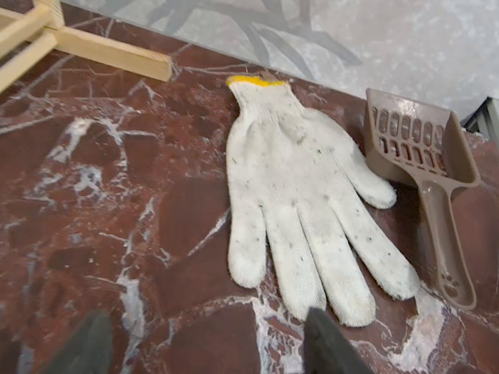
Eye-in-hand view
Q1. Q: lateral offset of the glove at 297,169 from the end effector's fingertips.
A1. Right by 7.8 cm.

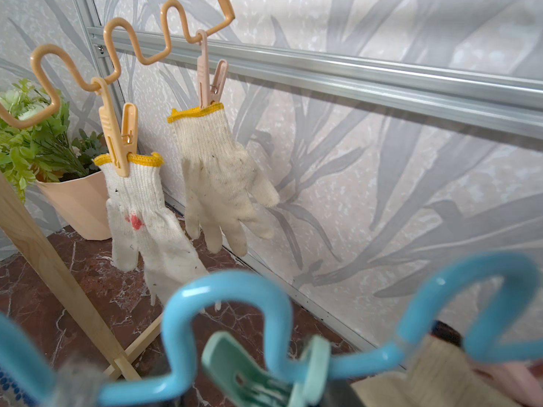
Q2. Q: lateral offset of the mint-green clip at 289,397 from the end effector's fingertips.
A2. Right by 1.2 cm.

